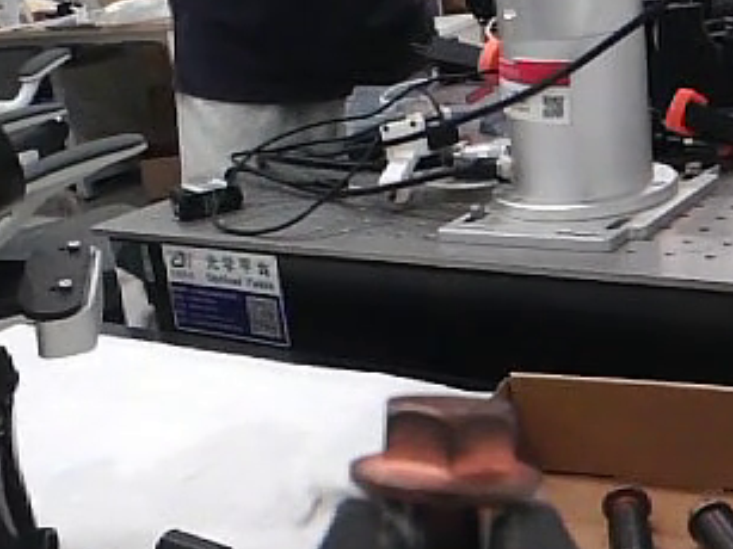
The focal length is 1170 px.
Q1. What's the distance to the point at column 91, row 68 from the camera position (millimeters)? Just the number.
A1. 3779

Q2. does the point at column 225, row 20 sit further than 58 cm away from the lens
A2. Yes

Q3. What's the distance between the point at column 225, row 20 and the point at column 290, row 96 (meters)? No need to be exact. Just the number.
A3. 0.11

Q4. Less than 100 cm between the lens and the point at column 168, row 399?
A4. Yes

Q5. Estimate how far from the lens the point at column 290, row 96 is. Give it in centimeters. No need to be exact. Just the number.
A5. 134

